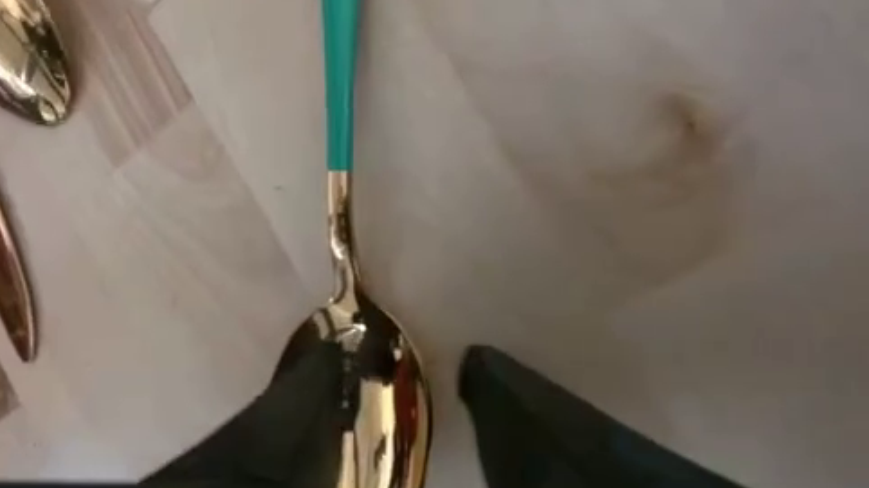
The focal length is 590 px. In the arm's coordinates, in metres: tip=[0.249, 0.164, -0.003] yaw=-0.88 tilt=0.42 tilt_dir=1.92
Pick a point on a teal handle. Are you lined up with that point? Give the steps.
Teal handle: pixel (341, 89)
Going straight down, the gripper lands at: (410, 360)
Gap right in the image ≈ -0.016 m
Gap up in the image ≈ 0.050 m
Image right, in the arm's axes = (cos(yaw), sin(yaw)) = (cos(-0.88), sin(-0.88)) = (0.637, -0.771)
Image up, in the arm's axes = (-sin(yaw), cos(yaw)) = (0.771, 0.637)
Move = gap right × image right + gap up × image up = -0.016 × (0.637, -0.771) + 0.050 × (0.771, 0.637) = (0.028, 0.044) m
Target = tip + move = (0.249, 0.164) + (0.028, 0.044) = (0.277, 0.208) m
Length of the move = √(0.028² + 0.044²) = 0.052 m
Lined up (within 0.02 m)? 0.052 ≥ 0.02, so no
